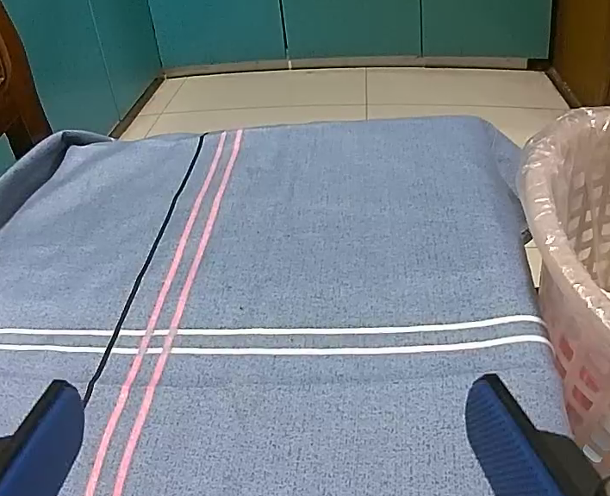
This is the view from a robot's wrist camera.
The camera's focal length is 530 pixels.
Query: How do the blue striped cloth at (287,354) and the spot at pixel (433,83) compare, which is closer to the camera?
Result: the blue striped cloth at (287,354)
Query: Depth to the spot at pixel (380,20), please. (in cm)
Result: 149.5 centimetres
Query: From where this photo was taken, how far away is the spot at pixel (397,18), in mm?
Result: 1483 millimetres
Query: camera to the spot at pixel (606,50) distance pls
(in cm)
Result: 110.1 centimetres
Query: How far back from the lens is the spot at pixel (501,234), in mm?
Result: 315 millimetres
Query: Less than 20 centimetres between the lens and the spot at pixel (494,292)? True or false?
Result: false
